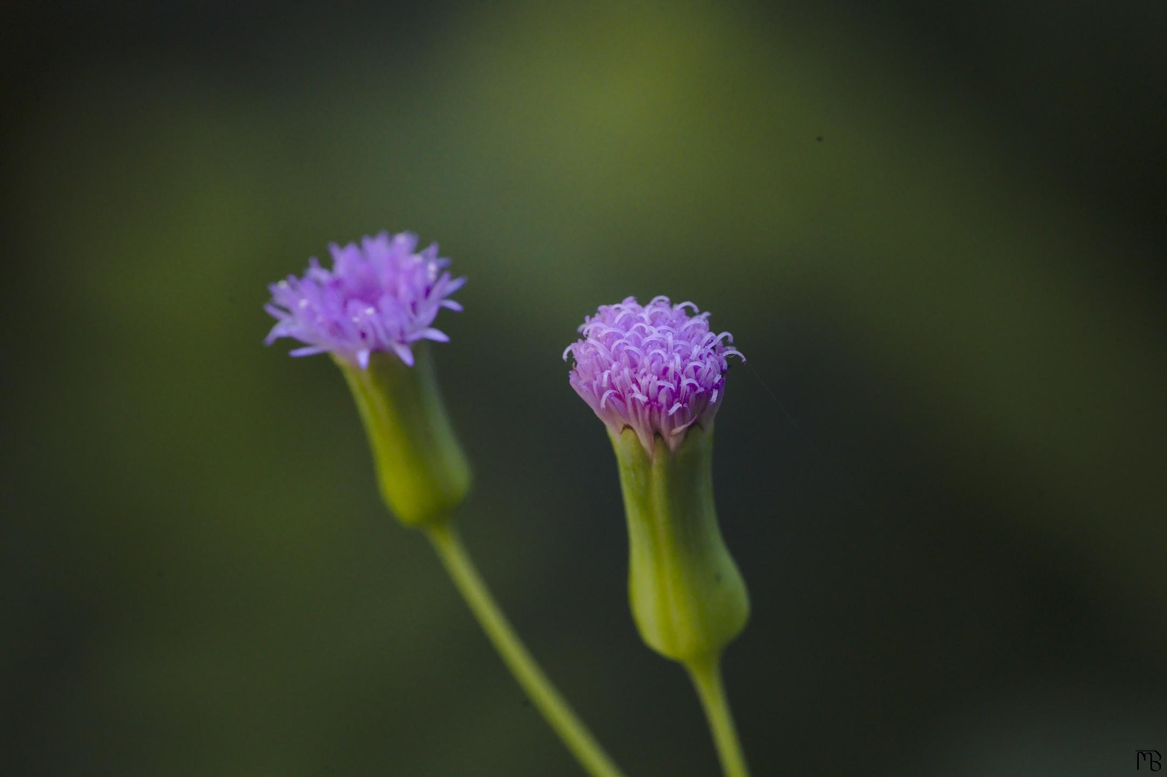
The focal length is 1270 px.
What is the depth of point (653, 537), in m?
0.059
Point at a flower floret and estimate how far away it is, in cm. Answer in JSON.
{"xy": [366, 300], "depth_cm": 6.4}
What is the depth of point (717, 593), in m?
0.059
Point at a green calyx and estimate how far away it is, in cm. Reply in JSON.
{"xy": [677, 548], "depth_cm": 5.9}
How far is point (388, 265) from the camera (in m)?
0.065
